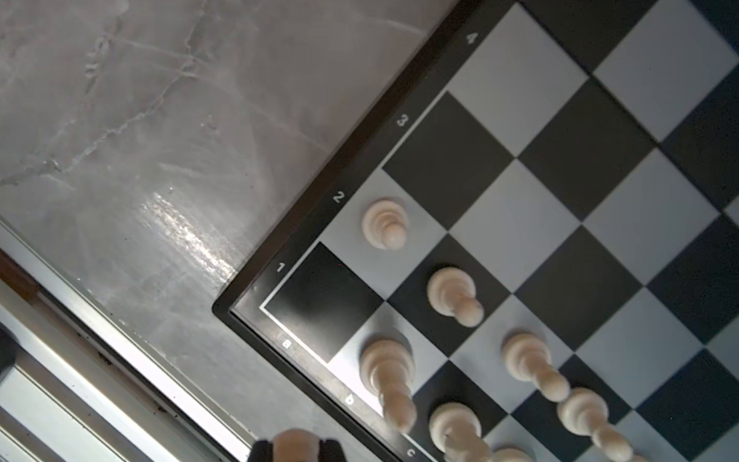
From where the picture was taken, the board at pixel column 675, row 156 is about 15.6 centimeters away.
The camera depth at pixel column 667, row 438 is 17.8 centimeters.
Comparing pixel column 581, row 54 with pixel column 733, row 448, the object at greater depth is pixel column 733, row 448.
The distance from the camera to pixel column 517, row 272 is 15.7 centimeters.
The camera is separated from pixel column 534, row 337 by 15.9 centimeters.
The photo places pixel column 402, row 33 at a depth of 15.1 centimeters.
